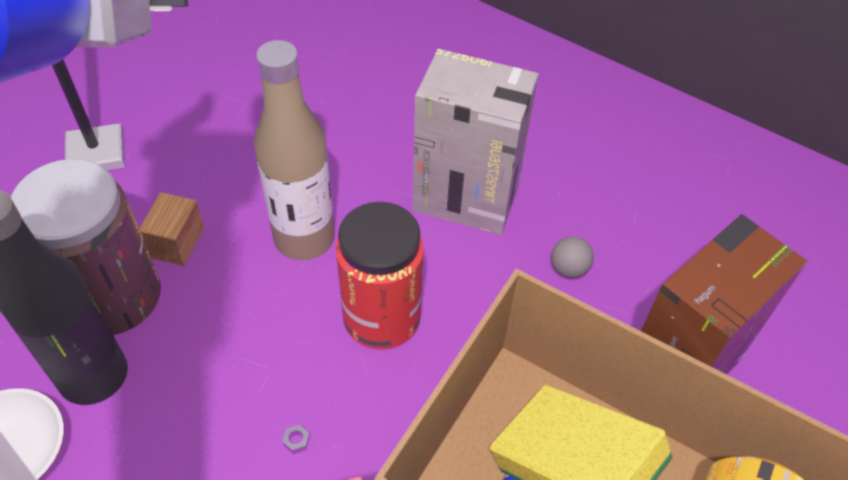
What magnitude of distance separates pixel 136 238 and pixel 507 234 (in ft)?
1.136

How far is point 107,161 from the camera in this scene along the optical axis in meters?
0.856

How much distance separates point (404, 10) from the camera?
40.50 inches

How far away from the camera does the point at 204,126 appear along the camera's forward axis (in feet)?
2.973

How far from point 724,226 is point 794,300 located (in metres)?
0.099

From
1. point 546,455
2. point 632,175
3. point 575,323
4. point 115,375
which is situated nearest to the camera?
point 546,455

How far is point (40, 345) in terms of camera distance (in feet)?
2.065

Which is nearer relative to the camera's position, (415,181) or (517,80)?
(517,80)

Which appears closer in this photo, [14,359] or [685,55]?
[14,359]

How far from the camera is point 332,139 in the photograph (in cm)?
90.0

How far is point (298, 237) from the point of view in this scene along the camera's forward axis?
0.776 metres

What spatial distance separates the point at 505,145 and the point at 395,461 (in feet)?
0.964

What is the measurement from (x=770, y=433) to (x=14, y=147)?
77.0cm

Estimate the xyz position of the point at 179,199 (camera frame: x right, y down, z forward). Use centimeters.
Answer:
(-22.9, -3.8, 79.0)

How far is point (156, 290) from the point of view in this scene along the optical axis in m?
0.761

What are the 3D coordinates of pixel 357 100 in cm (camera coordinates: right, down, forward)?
(-7.4, -15.5, 93.5)

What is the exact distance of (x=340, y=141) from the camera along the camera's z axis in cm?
89.8
